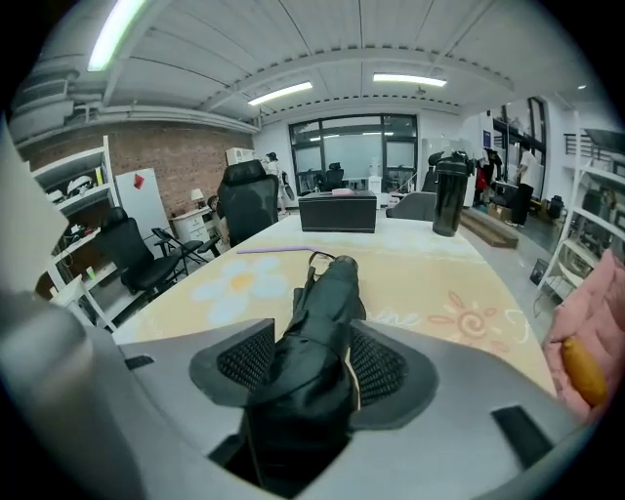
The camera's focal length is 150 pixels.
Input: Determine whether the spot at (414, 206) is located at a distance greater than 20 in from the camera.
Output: Yes.
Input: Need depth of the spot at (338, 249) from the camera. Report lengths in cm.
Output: Somewhere near 31.9 cm.
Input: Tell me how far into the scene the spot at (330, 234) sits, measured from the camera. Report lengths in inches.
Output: Roughly 15.6 in from the viewpoint.
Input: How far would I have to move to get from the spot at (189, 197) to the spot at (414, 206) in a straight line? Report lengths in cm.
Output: Looks like 352.9 cm.
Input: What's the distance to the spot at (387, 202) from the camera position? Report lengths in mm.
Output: About 3670 mm from the camera.
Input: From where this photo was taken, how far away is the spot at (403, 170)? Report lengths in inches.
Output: That's 134.2 in.
